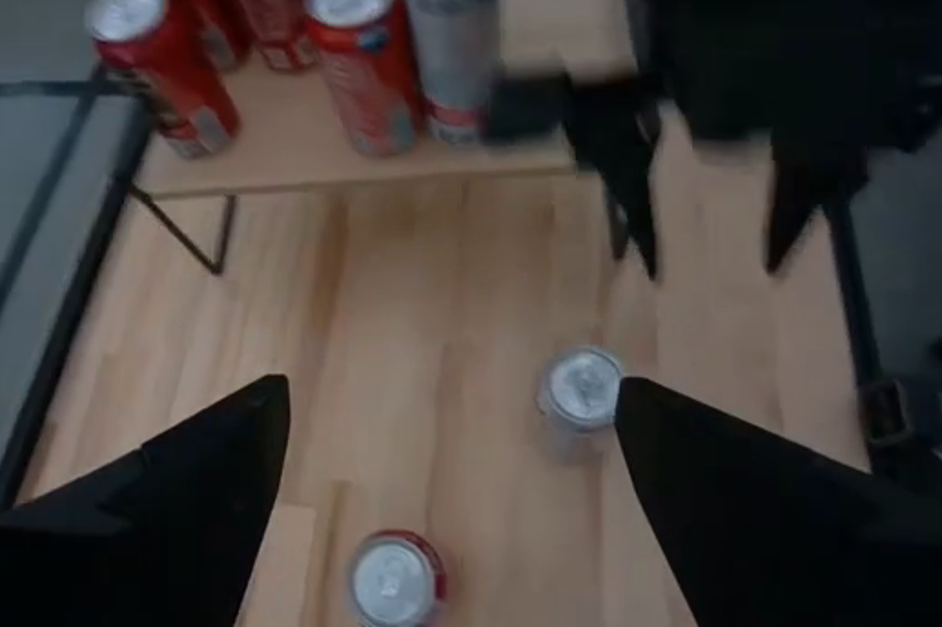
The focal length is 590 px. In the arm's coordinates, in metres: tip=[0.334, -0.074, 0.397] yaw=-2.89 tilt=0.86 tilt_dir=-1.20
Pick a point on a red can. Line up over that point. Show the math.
Red can: at (398, 578)
Going straight down, the gripper lands at: (492, 577)
Offset right in the picture: about -0.055 m
Offset up in the picture: about -0.010 m
Picture right, in the arm's axes = (cos(yaw), sin(yaw)) = (cos(-2.89), sin(-2.89)) = (-0.969, -0.249)
Picture up, in the arm's axes = (-sin(yaw), cos(yaw)) = (0.249, -0.969)
Move = offset right * picture right + offset up * picture up = -0.055 * (-0.969, -0.249) + (-0.010) * (0.249, -0.969) = (0.051, 0.023) m
New position = tip + move = (0.334, -0.074) + (0.051, 0.023) = (0.385, -0.051) m
Distance to move = sqrt(0.051^2 + 0.023^2) = 0.056 m
Lined up before moving (within 0.02 m)? 0.056 >= 0.02, so no
